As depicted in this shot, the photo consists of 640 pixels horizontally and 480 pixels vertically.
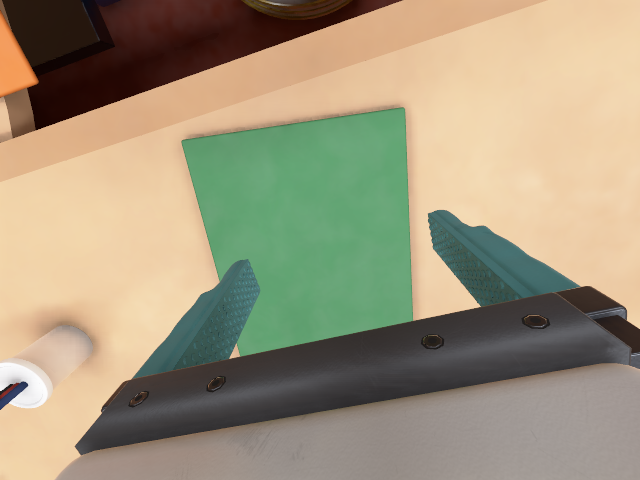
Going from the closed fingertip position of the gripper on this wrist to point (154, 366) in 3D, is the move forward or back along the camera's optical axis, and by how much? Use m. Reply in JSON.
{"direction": "back", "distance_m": 0.081}

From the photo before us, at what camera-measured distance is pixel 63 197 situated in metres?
0.381

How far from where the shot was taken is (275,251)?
1.241ft

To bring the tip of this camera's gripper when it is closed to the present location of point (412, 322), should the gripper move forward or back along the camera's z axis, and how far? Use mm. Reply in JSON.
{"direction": "back", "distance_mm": 114}

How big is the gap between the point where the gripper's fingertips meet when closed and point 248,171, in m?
0.206

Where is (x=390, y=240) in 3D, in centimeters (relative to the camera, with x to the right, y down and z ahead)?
(8.6, 0.1, 36.6)

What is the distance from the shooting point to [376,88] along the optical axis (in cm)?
32.1

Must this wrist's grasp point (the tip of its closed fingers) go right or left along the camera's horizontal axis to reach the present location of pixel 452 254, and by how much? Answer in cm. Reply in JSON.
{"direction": "right", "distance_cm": 5.2}

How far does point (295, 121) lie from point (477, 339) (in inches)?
12.61

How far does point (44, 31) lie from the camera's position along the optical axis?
88.5 centimetres

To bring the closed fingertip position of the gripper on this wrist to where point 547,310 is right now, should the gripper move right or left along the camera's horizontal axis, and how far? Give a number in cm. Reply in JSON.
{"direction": "right", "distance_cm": 3.6}

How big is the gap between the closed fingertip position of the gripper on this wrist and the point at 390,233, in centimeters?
19.3

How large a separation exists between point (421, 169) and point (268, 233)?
0.644 feet

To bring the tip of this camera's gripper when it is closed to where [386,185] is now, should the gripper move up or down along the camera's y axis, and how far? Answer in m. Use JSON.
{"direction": "up", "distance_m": 0.071}

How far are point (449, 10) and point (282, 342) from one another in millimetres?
431

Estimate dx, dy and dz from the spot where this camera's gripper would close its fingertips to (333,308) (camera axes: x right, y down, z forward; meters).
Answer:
(0.006, 0.083, 0.217)

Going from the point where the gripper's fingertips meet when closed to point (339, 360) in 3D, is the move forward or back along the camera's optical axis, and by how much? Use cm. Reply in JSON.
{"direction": "back", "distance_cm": 11.8}

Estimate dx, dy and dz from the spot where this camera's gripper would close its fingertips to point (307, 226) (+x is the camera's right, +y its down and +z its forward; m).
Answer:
(-0.027, -0.025, 0.180)

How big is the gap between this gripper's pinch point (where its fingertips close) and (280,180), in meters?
0.189

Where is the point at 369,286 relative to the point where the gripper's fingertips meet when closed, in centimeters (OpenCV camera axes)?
(5.2, 5.1, 20.3)
